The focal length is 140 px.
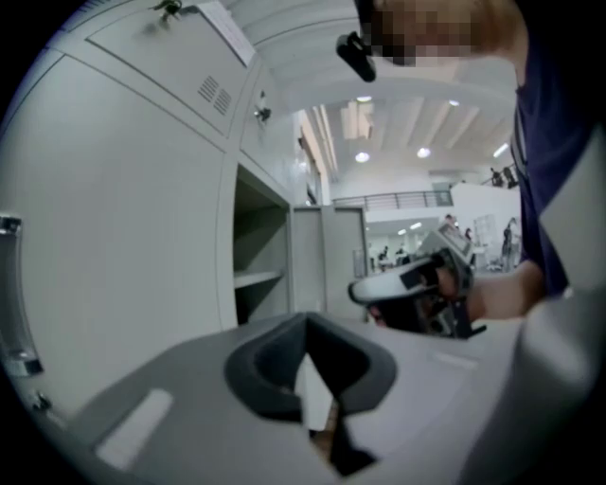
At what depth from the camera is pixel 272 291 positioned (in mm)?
495

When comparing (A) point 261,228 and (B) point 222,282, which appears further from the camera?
(A) point 261,228

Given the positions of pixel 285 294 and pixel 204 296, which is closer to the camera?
pixel 204 296

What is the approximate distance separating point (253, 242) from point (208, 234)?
1.242 ft

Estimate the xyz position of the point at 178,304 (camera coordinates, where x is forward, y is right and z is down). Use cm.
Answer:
(11.5, -13.2, 6.6)

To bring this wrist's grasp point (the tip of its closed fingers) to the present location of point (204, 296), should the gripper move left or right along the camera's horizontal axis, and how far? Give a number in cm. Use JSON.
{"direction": "left", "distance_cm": 12.9}

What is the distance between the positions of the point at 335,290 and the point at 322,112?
468.5cm

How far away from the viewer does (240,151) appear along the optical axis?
222 millimetres

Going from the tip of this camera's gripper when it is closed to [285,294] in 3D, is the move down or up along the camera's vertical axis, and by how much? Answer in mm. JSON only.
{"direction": "down", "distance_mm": 127}

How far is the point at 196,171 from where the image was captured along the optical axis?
0.14 metres

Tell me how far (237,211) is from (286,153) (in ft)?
0.96

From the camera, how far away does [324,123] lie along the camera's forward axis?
11.667ft

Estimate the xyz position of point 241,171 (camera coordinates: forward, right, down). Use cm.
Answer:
(24.3, -11.7, -13.4)

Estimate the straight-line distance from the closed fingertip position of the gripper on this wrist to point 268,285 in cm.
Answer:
42.7

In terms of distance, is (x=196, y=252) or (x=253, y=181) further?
(x=253, y=181)

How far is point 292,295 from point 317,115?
15.461 ft

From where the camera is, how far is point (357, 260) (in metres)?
0.45

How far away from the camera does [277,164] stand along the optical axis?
1.203 feet

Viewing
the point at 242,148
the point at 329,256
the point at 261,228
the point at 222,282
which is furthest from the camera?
the point at 261,228

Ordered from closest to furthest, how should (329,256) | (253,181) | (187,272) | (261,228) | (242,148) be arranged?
(187,272) → (242,148) → (253,181) → (329,256) → (261,228)

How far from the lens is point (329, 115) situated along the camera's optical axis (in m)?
3.52

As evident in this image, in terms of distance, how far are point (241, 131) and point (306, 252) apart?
35.7 cm

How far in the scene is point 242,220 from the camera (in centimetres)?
56.0

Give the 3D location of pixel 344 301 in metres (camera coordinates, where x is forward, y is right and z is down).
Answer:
(0.425, 0.128, 0.189)

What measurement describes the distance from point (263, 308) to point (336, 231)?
38.5cm

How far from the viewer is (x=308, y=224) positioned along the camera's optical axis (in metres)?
0.46

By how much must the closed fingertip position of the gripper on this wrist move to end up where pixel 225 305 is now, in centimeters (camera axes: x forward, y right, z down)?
(6.7, -11.7, 3.6)
